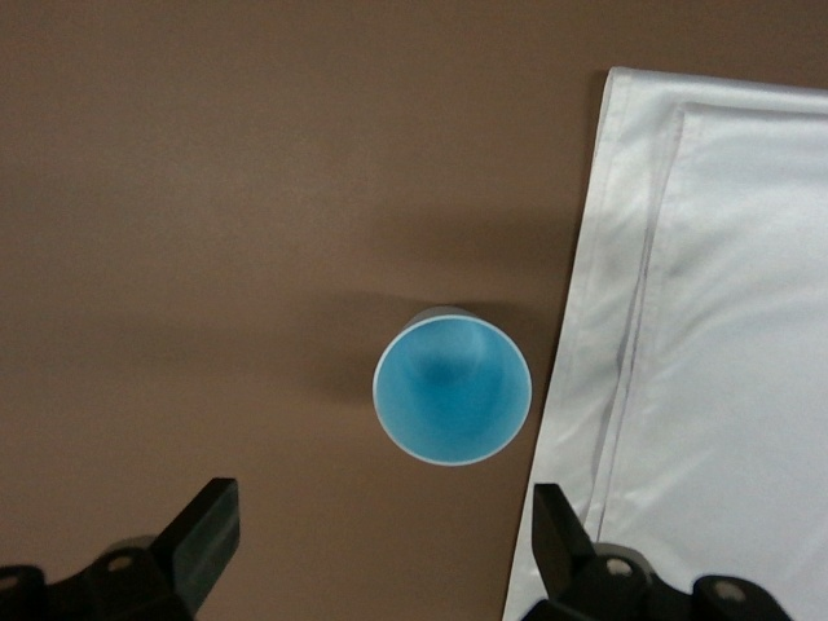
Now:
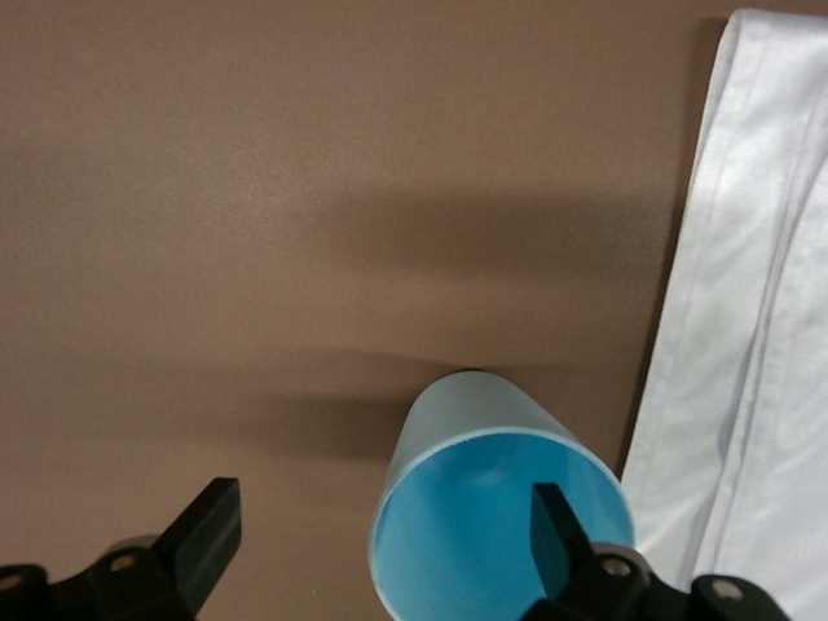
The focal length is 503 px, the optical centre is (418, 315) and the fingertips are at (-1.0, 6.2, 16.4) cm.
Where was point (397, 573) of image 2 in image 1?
[391, 413]
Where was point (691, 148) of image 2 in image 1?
[590, 154]
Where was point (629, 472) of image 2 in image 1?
[554, 380]
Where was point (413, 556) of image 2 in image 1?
[400, 412]
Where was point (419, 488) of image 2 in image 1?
[404, 378]
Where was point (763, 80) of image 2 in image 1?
[630, 112]
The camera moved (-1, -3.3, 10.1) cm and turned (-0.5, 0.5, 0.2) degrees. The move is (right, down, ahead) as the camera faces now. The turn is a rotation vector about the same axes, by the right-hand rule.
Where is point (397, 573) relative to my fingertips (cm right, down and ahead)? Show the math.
Match in image 1: (391, 413)
Lens distortion: small
Without the rotation = (391, 413) rotated by (0.5, -0.5, -0.2) degrees = (387, 409)
Shift in y = 409 - 573 = -164 px
Pixels from centre = 409 - 315 = 94 px
Depth = (focal length * move down - pixels from centre * move ahead) / shift = (503 * (-3.3) - 94 * 10.1) / (-164) = (-1659.9 - 949.4) / (-164) = -2609.3 / (-164) = 15.9 cm
Right of the camera = (x - centre x) * depth / focal length = (397 - 418) * 15.9 / 503 = -0.7 cm
Down from the camera = (y - centre y) * depth / focal length = (573 - 315) * 15.9 / 503 = 8.2 cm
Offset = (right, down, depth) - fingertips = (-0.7, 8.2, 15.9) - (-1.0, 6.2, 16.4) = (0.3, 2.0, -0.5) cm
Between the fingers? no
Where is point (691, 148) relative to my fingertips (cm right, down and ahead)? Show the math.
Match in image 1: (590, 154)
Lens distortion: small
Without the rotation = (590, 154) rotated by (0.5, -0.5, -0.2) degrees = (585, 149)
Shift in x = 585 - 691 = -106 px
Pixels from centre = 585 - 418 = 167 px
Depth = (focal length * move right - pixels from centre * move ahead) / shift = (503 * (-1) - 167 * 10.1) / (-106) = (-503 - 1686.7) / (-106) = -2189.7 / (-106) = 20.7 cm
Right of the camera ≈ 11.4 cm
Down from the camera ≈ -7.0 cm
Offset = (right, down, depth) - fingertips = (11.4, -7.0, 20.7) - (-1.0, 6.2, 16.4) = (12.4, -13.2, 4.3) cm
Between the fingers? no
